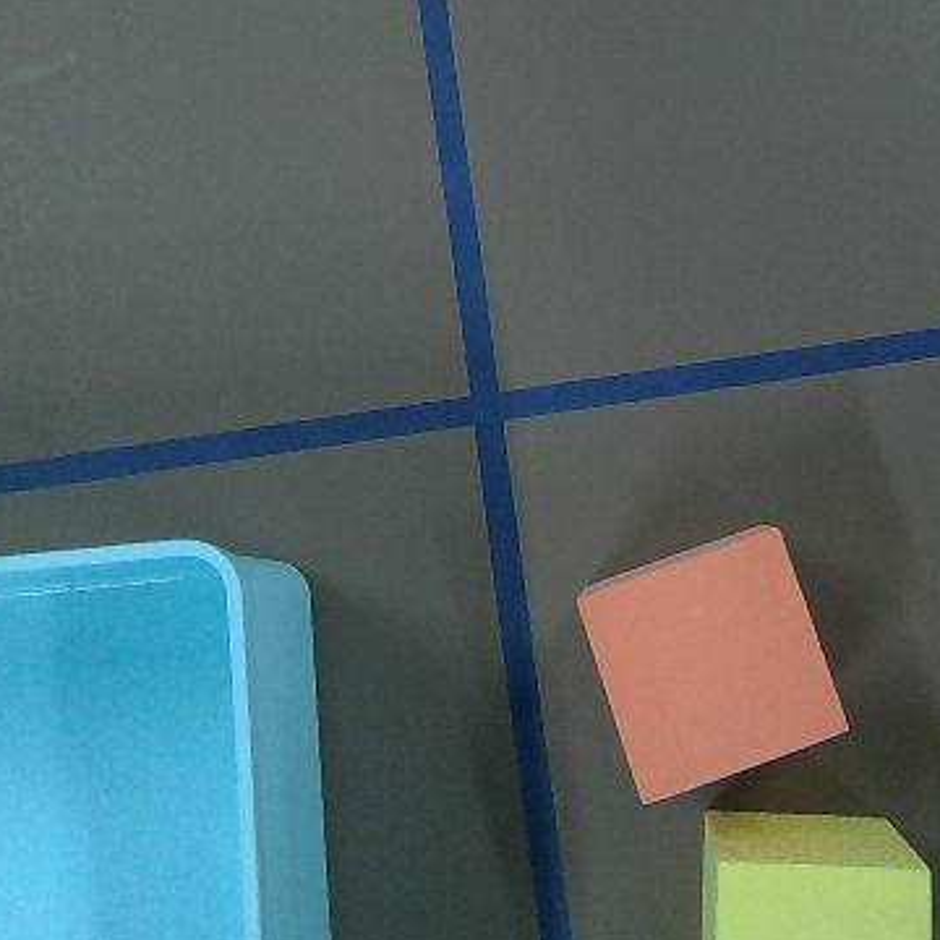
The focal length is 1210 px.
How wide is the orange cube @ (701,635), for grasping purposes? 6.2cm
